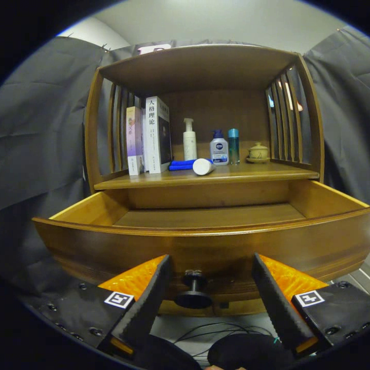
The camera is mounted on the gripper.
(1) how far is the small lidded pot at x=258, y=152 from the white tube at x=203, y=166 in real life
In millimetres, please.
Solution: 287
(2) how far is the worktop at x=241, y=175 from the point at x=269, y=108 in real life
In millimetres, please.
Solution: 462
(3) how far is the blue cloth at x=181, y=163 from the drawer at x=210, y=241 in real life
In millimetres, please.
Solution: 403
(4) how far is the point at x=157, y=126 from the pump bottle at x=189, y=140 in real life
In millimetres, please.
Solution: 139
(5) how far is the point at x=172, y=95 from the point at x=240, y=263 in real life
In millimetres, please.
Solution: 731
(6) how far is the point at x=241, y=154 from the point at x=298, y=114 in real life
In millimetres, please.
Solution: 308
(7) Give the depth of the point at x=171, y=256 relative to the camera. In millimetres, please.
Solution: 143
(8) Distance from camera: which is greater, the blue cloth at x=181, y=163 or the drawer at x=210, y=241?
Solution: blue cloth
